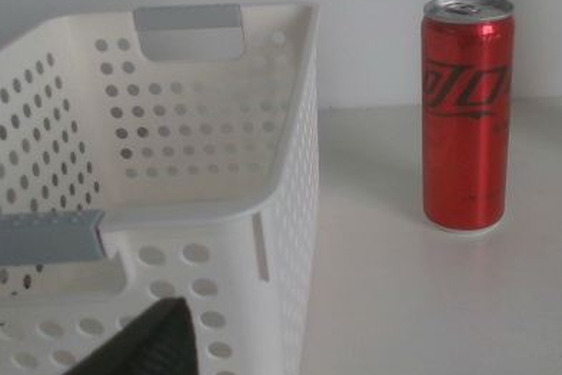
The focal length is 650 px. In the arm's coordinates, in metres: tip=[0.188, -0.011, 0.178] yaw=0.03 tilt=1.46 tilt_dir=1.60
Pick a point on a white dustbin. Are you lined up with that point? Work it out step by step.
White dustbin: pixel (206, 126)
Spot straight below the gripper: below the image
Gap right in the image ≈ -0.129 m
Gap up in the image ≈ 0.346 m
Image right, in the arm's axes = (cos(yaw), sin(yaw)) = (cos(0.03), sin(0.03)) = (1.000, 0.030)
Image up, in the arm's axes = (-sin(yaw), cos(yaw)) = (-0.030, 1.000)
Move = gap right · image right + gap up · image up = -0.129 · (1.000, 0.030) + 0.346 · (-0.030, 1.000) = (-0.139, 0.342) m
Target = tip + move = (0.188, -0.011) + (-0.139, 0.342) = (0.049, 0.331) m
Length of the move = √((-0.139)² + 0.342²) = 0.369 m
Lined up (within 0.02 m)? 0.369 ≥ 0.02, so no
